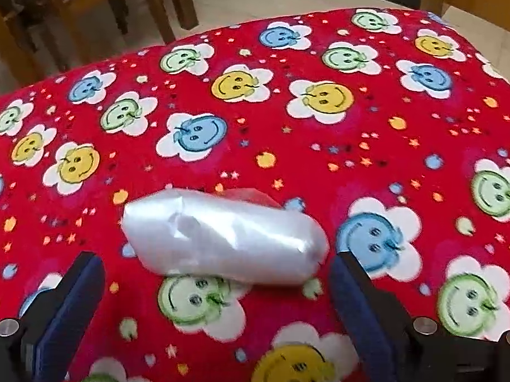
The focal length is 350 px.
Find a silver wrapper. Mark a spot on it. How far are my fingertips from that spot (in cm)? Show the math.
Where the fingertips would meet: pixel (222, 259), depth ≈ 12.9 cm
Silver wrapper: pixel (179, 231), depth ≈ 11.7 cm
Ahead = object depth - fingertip depth = 11.7 - 12.9 = -1.2 cm
Right of the fingertips ≈ -1.5 cm
Down from the fingertips ≈ -1.3 cm
Total distance = √(ahead² + right² + down²) = √((-1.2)² + (-1.5)² + (-1.3)²) = 2.3 cm
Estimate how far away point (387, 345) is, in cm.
6.6
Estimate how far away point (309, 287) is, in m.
0.120
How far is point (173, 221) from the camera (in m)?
0.117
